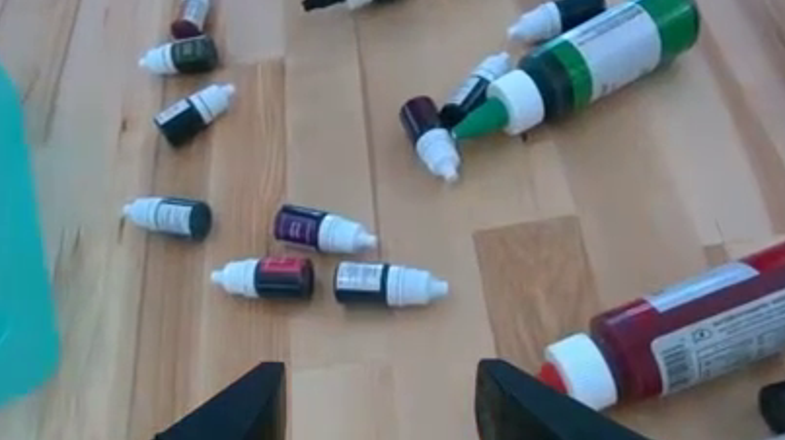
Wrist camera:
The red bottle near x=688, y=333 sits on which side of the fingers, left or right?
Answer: Right
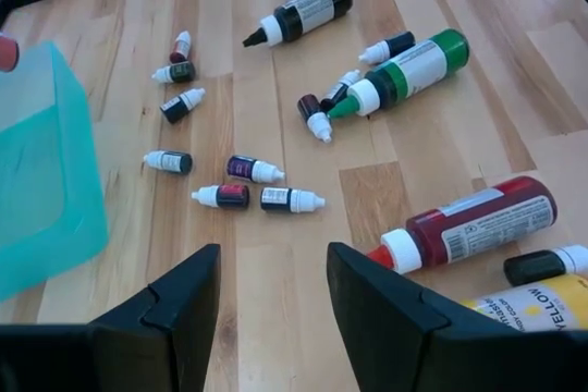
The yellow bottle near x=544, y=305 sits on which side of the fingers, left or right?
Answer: Right
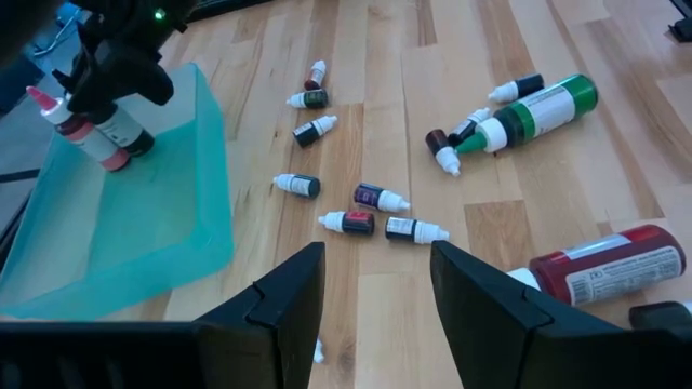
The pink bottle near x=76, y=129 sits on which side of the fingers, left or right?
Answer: Left
